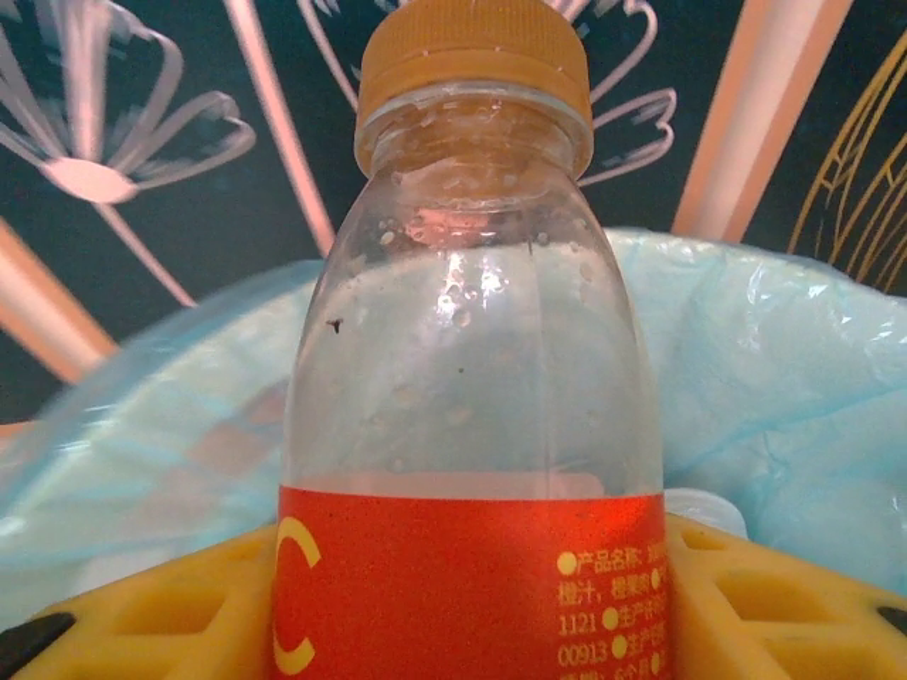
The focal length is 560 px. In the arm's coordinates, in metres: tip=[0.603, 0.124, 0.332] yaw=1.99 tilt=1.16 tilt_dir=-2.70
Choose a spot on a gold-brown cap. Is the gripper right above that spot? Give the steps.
Gold-brown cap: at (432, 41)
Going straight down, the gripper lands at: (465, 552)
Offset right in the picture ≈ 0.000 m
Offset up in the picture ≈ 0.054 m
Picture right, in the arm's axes = (cos(yaw), sin(yaw)) = (cos(1.99), sin(1.99)) = (-0.407, 0.913)
Picture up, in the arm's axes = (-sin(yaw), cos(yaw)) = (-0.913, -0.407)
Move = offset right × picture right + offset up × picture up = 0.000 × (-0.407, 0.913) + 0.054 × (-0.913, -0.407) = (-0.049, -0.022) m
New position = tip + move = (0.603, 0.124) + (-0.049, -0.022) = (0.554, 0.102) m
Distance to move = √((-0.049)² + (-0.022)²) = 0.054 m
Lined up (within 0.02 m)? 0.054 ≥ 0.02, so no
